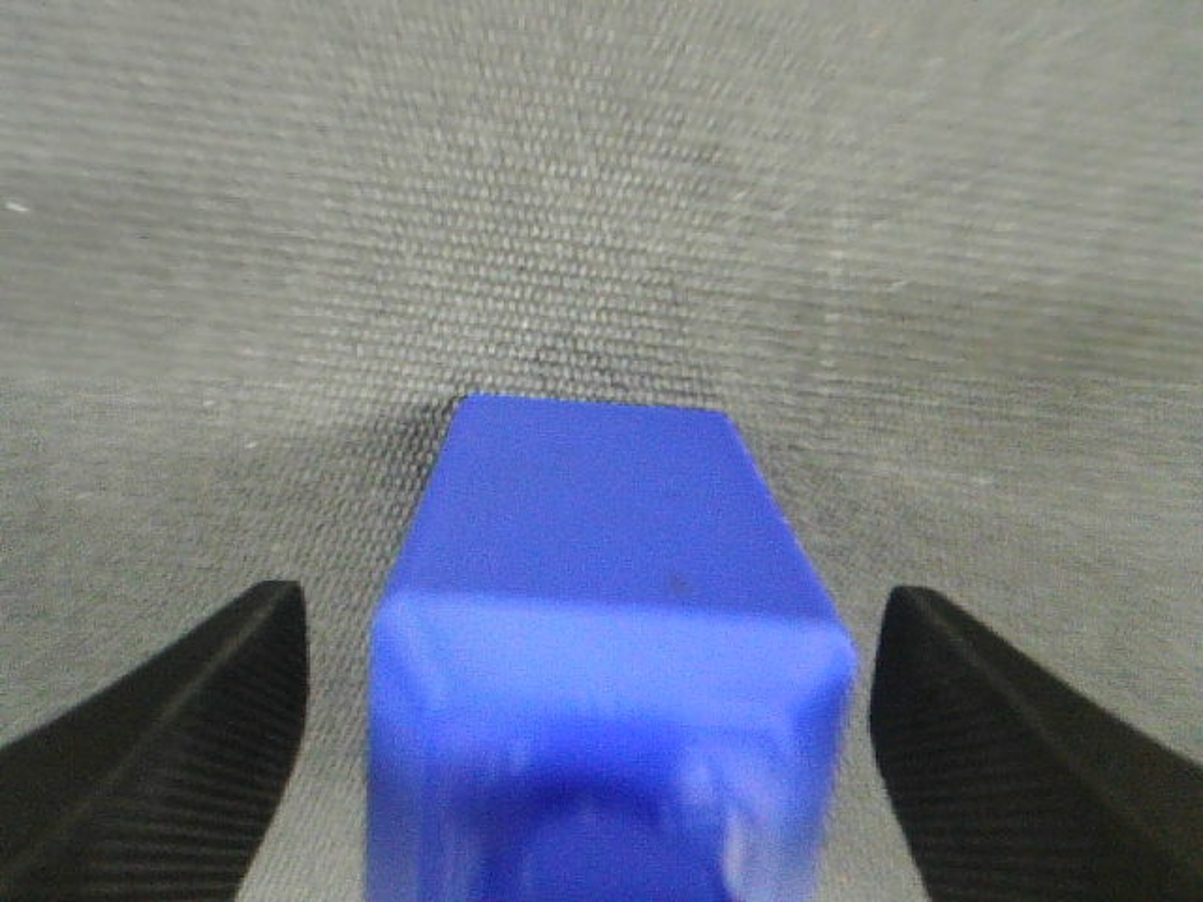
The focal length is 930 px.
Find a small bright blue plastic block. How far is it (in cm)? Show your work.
Position in the image: (615, 662)
Endpoints: (373, 648), (853, 654)
Size in pixels = √((853 - 373)² + (654 - 648)²) = 480 px
True size ≈ 4.6 cm
Distance from the camera = focal length · true size / size in pixels = 930 · 4.6 / 480 = 8.9 cm
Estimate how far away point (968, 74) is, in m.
0.142
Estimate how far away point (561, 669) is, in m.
0.087
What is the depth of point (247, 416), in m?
0.155
